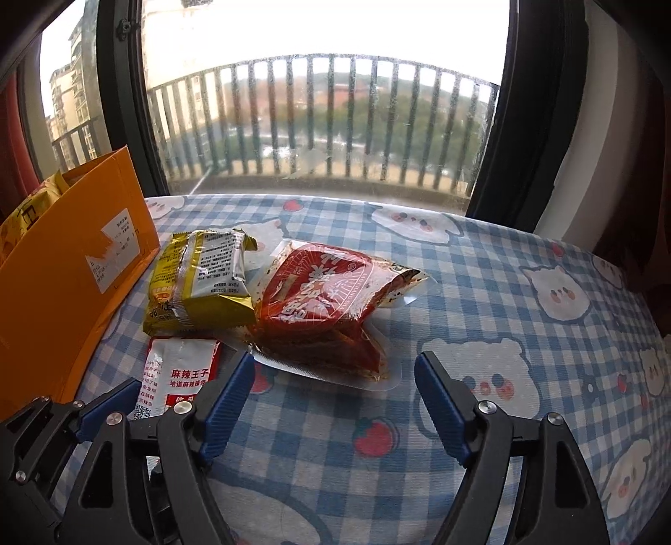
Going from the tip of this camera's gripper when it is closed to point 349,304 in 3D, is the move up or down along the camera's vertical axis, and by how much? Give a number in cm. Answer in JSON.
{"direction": "up", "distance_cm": 2.7}

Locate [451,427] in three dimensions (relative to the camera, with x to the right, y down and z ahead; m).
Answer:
(0.039, 0.047, 0.070)

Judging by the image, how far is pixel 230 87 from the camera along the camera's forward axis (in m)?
0.354

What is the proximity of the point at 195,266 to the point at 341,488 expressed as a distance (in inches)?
6.49

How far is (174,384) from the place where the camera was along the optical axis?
125 mm

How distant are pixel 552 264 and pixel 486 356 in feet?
0.618

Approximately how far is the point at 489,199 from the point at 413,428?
0.452 m

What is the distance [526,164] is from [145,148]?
0.785 m

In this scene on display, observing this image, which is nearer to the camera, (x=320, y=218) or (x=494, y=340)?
(x=494, y=340)

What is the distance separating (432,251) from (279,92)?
39.7 centimetres

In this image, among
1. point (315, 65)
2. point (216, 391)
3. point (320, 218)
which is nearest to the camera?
point (216, 391)

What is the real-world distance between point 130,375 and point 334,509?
6.31 inches

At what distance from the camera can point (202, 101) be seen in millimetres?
371

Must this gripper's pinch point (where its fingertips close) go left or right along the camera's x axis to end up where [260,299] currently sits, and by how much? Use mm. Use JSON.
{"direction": "left", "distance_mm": 49}

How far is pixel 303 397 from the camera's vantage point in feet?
0.459

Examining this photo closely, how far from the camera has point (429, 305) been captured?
18.8 centimetres

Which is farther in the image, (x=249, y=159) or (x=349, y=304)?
(x=249, y=159)

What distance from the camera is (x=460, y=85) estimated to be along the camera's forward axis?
301mm

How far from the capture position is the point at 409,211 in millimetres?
275

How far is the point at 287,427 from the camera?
0.418 feet

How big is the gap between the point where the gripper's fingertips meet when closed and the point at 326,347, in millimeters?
14

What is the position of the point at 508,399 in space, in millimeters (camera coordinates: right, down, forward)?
(119, 76, 134)

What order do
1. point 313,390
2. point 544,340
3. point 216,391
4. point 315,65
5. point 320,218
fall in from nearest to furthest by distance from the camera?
point 216,391 < point 313,390 < point 544,340 < point 320,218 < point 315,65

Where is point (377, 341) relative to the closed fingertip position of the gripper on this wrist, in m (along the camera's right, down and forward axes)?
(0.027, -0.001, 0.038)

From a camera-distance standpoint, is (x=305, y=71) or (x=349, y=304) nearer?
(x=349, y=304)

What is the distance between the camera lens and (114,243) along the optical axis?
15.4 centimetres

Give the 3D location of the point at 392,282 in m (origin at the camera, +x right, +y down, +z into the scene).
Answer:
(0.035, -0.003, 0.150)
